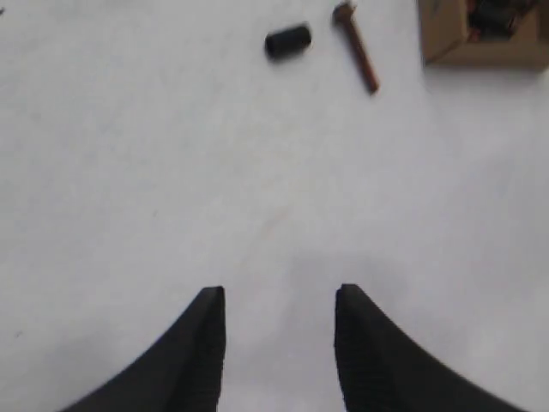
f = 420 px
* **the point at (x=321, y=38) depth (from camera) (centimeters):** 34.2
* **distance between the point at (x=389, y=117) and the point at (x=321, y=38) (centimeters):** 8.5
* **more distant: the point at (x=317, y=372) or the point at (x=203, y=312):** point at (x=317, y=372)
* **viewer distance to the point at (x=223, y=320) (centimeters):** 11.3
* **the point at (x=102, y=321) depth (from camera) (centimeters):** 28.8
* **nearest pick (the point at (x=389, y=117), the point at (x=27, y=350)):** point at (x=27, y=350)
